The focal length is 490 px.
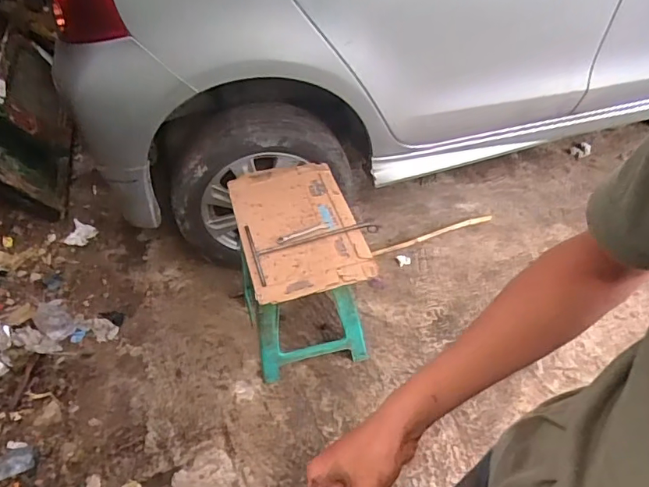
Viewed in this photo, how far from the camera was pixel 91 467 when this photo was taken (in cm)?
126.2

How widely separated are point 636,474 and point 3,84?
2.143m

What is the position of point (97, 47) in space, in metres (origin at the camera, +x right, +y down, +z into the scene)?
(-0.546, -0.471, 1.159)

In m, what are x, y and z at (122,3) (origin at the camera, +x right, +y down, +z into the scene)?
(-0.485, -0.575, 1.160)

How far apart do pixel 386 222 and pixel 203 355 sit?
32.04 inches

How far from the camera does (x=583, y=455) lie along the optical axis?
0.369 metres

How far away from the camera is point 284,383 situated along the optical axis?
1460 mm

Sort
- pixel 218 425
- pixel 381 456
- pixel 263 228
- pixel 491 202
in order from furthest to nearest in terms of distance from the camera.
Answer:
pixel 491 202, pixel 218 425, pixel 263 228, pixel 381 456

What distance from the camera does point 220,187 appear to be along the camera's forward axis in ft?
4.735

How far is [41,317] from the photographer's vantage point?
4.930 feet

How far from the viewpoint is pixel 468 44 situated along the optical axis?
1.437m

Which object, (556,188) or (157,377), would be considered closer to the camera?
(157,377)

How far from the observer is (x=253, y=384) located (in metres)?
1.461

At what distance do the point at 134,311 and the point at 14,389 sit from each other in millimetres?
391

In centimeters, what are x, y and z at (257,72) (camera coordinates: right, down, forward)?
(-16.2, -41.3, 119.0)

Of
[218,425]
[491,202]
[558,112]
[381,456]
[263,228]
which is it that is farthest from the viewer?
[491,202]

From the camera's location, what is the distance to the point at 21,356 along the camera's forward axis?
1.429 meters

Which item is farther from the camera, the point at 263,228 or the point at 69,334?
the point at 69,334

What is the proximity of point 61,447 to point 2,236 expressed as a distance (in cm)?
80.5

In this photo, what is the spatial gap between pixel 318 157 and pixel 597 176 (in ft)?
4.031

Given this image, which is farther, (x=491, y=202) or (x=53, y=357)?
(x=491, y=202)

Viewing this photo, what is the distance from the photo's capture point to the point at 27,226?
172.5 cm

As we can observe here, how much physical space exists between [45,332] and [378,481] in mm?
1407
